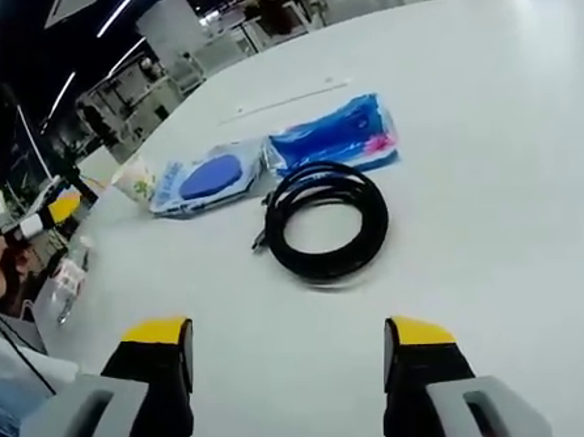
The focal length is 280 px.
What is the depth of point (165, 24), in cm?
436.5
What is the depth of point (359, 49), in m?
0.51
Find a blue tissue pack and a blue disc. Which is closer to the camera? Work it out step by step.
Blue tissue pack: at (354, 136), depth ≈ 28.0 cm
Blue disc: at (220, 172), depth ≈ 36.8 cm
Compare the depths: 28.0 < 36.8
Answer: blue tissue pack
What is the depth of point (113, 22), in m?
3.81
